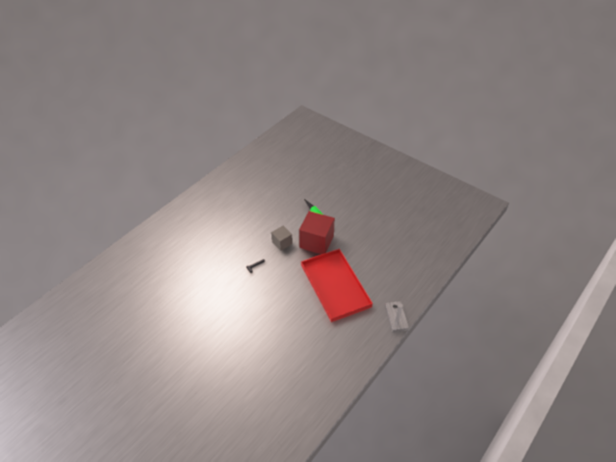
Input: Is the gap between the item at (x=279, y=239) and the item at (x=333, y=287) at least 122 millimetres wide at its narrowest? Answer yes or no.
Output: No.
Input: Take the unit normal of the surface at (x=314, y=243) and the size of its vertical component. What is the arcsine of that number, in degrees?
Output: 0°.
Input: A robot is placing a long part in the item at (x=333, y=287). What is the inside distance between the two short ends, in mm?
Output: 151 millimetres.
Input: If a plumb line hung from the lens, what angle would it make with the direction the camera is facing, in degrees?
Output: 42°.
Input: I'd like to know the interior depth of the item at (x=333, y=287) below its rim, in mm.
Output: 12 millimetres.
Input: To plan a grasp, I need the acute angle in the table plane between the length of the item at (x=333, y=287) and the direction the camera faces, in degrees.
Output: 23°.
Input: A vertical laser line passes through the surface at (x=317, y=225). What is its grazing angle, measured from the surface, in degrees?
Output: 90°.
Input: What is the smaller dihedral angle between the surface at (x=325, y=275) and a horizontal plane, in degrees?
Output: 0°.
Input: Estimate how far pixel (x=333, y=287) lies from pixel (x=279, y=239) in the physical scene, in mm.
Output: 157 millimetres.
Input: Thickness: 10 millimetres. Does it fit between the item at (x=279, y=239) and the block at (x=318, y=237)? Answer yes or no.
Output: Yes.
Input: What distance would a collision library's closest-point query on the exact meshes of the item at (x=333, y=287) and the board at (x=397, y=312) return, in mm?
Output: 25 millimetres.
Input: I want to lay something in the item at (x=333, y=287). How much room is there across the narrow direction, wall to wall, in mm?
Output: 87 millimetres.
